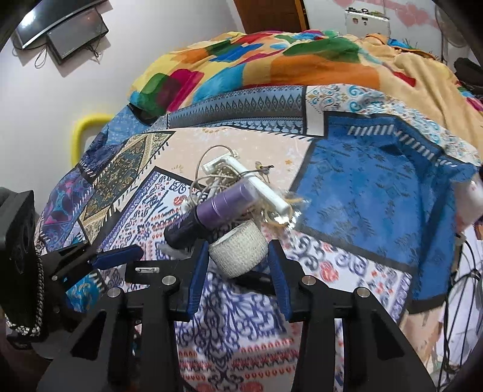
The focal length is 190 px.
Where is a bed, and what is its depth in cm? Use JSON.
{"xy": [377, 193], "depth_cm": 13.3}
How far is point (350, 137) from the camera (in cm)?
20.3
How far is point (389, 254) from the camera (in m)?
0.104
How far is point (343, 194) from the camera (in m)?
0.145
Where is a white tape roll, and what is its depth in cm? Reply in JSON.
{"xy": [238, 251], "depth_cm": 10.8}
